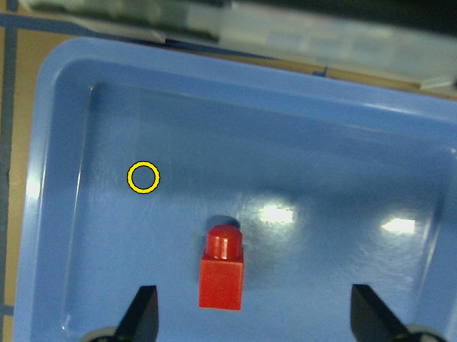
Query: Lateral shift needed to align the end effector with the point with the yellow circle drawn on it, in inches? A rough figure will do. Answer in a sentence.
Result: I need to move sideways to line up with the point with the yellow circle drawn on it, and the move is 3 in left.
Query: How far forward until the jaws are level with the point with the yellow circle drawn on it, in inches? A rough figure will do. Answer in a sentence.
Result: Projected onto the approach axis, the distance from the fingertips to the point with the yellow circle drawn on it comes to 4 in.
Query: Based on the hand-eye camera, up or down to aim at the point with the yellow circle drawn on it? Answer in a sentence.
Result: Seen from the hand camera, aiming at the point with the yellow circle drawn on it calls for a shift up.
